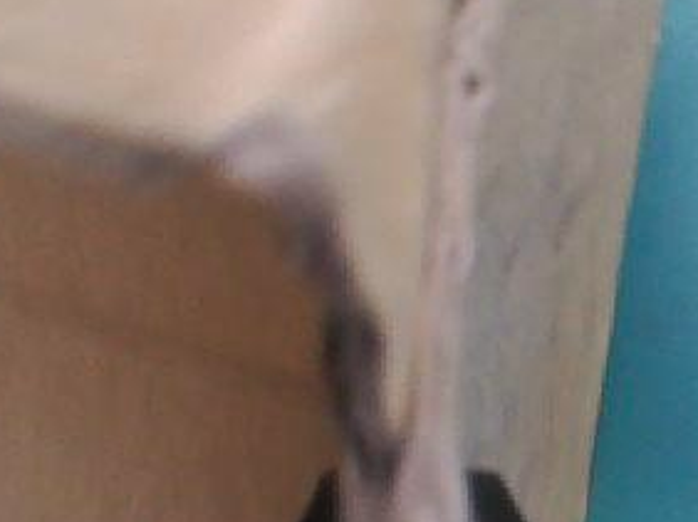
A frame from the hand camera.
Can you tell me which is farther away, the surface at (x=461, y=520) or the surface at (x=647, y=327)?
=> the surface at (x=647, y=327)
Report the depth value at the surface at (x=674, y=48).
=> about 9.6 inches
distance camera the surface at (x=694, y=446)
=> about 9.4 inches
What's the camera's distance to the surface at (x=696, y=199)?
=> about 9.4 inches
